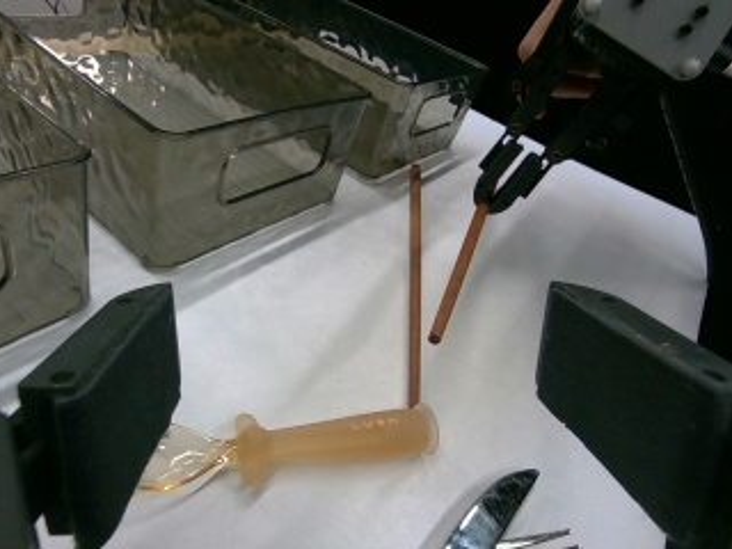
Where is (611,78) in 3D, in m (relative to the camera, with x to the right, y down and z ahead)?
(0.120, -0.097, 0.256)

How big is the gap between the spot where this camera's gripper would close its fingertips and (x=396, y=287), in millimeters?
180

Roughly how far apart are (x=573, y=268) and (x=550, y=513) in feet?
0.687

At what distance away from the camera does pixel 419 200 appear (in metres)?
0.375

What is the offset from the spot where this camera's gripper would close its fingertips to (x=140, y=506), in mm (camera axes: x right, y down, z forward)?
(-74, 70, 43)

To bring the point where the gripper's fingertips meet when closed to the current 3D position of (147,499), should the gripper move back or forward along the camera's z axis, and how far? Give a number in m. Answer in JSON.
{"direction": "forward", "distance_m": 0.045}

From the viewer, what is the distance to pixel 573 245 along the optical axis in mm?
407

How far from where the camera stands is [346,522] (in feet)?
0.579

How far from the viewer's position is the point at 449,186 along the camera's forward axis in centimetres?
42.0

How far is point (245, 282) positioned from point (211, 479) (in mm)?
108

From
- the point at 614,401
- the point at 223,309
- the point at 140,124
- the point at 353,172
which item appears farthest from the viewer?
the point at 353,172

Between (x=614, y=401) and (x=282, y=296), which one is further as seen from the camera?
(x=282, y=296)

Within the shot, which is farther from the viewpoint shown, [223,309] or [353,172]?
[353,172]

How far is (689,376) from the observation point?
71mm

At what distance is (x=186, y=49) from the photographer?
0.378m

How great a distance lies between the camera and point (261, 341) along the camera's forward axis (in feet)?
0.745

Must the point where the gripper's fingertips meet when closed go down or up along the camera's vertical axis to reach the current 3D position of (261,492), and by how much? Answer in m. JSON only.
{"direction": "down", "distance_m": 0.072}

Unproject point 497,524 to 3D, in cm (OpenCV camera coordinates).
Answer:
(4.8, 9.3, 18.9)

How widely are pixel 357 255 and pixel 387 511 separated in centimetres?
15.5

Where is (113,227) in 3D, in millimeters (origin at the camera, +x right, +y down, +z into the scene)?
(-129, -24, 241)

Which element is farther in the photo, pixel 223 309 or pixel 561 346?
pixel 223 309

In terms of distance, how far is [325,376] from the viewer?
224 millimetres

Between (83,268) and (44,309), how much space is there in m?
0.022

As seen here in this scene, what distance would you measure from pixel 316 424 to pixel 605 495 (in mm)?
133

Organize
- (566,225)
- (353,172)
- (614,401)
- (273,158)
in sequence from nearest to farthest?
(614,401) < (273,158) < (353,172) < (566,225)

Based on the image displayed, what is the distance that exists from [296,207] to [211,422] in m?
0.154

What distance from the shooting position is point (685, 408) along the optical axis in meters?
0.072
